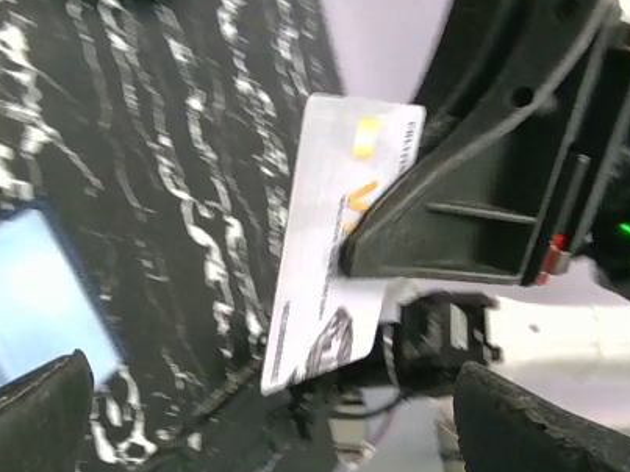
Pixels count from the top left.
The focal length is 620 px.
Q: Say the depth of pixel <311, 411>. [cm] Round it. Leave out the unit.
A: 52
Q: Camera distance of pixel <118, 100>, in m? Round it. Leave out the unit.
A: 0.39
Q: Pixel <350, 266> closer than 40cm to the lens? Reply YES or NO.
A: YES.
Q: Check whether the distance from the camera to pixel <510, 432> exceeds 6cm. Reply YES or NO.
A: YES.
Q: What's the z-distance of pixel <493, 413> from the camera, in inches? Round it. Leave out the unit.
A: 5
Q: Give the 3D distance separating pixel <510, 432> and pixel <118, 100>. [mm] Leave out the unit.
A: 340
